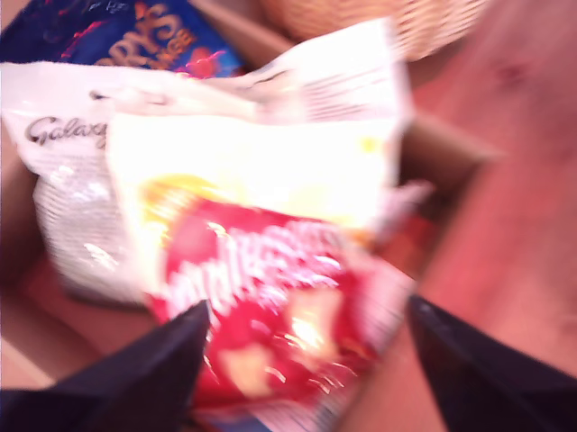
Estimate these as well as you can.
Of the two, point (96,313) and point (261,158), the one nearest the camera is point (261,158).
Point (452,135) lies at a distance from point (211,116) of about 12.0 cm.
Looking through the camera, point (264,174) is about 20.0 cm away.
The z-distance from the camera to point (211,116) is 20.0 cm.
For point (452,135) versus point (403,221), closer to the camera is point (452,135).
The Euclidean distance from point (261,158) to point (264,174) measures 0.8 cm.
